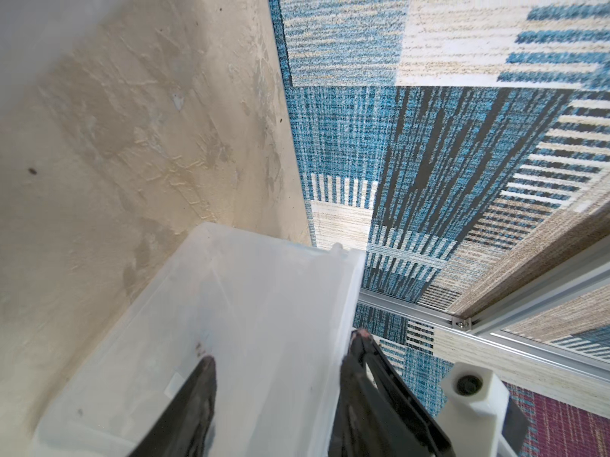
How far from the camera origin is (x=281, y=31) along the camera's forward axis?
0.25 metres

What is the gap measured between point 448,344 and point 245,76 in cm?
70.5

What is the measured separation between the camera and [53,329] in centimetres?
9.4

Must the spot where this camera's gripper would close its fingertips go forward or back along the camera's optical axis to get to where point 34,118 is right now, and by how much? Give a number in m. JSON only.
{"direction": "back", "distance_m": 0.020}

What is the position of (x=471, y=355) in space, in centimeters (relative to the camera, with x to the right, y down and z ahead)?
(37.8, 27.2, 63.6)

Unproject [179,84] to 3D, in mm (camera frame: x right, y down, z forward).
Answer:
(-67, -72, 128)

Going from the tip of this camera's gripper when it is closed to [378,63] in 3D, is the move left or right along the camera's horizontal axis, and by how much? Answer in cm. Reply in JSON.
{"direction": "right", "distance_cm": 8.0}

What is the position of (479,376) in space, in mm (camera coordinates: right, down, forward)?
(124, 99, 200)

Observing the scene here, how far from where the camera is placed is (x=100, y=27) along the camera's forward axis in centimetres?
8.8

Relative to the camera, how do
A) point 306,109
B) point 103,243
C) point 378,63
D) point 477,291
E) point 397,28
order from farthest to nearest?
point 477,291 → point 306,109 → point 378,63 → point 397,28 → point 103,243

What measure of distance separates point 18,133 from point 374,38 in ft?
0.88

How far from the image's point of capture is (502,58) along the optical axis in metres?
0.23

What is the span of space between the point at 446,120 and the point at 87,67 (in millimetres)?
308

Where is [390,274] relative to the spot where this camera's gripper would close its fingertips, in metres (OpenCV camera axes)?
(0.201, 0.050, 0.514)

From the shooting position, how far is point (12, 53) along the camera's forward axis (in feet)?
0.22

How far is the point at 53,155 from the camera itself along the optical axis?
83mm

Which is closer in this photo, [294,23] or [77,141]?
[77,141]

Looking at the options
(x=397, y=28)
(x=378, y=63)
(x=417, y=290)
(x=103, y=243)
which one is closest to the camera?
(x=103, y=243)

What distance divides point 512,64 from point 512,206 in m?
0.18

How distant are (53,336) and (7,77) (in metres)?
0.09

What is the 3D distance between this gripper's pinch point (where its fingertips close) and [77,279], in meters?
0.09

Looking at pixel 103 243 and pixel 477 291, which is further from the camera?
pixel 477 291

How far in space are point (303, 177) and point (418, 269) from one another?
30.7cm

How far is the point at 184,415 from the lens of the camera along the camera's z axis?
0.07 meters

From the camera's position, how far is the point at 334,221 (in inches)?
19.95

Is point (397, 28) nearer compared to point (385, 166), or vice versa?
point (397, 28)

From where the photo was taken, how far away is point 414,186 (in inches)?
14.72
